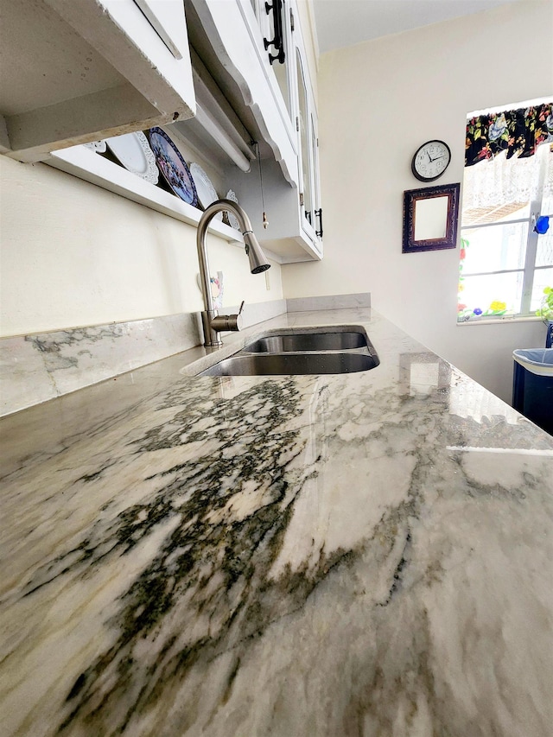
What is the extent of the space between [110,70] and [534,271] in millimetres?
2984

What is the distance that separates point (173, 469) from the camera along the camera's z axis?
0.91 ft

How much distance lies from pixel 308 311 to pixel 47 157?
81.8 inches

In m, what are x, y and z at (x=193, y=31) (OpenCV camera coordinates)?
(-0.17, -0.70, 0.64)

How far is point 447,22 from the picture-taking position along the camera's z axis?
80.4 inches

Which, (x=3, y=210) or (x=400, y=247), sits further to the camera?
(x=400, y=247)

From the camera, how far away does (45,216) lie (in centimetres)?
52

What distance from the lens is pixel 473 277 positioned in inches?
95.8

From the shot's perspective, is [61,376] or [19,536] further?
[61,376]

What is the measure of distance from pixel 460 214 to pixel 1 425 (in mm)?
2721

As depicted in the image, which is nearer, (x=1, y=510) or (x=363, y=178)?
(x=1, y=510)

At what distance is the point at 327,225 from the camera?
239 centimetres

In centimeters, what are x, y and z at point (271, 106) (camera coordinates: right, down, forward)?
(-1, -68, 80)

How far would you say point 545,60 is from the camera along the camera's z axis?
2004 mm

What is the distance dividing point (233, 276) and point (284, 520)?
1270 mm

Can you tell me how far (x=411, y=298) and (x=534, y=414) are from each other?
110 cm

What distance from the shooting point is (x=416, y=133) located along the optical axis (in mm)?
2141

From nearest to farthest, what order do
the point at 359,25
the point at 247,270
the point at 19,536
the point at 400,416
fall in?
the point at 19,536 < the point at 400,416 < the point at 247,270 < the point at 359,25

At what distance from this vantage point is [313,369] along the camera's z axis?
36.3 inches

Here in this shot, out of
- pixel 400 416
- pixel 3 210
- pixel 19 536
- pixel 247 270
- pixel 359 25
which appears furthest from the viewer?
pixel 359 25

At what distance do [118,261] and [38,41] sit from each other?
0.38m

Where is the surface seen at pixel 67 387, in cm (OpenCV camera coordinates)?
(-35, 3, 51)

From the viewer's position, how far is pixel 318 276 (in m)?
2.45
